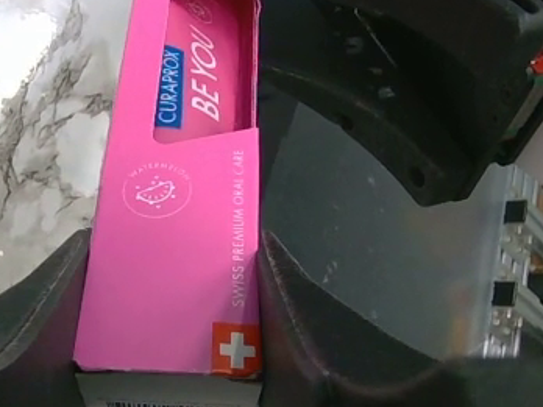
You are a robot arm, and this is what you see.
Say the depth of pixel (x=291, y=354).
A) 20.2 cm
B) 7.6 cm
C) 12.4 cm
B)
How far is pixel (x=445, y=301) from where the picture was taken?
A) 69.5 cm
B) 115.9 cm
A)
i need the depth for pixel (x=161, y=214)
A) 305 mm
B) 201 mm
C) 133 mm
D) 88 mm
C)
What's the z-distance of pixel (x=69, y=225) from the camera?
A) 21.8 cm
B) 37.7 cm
B)
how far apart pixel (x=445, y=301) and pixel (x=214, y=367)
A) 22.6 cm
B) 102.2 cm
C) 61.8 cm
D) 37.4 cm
C)
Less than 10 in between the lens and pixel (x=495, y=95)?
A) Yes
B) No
A)
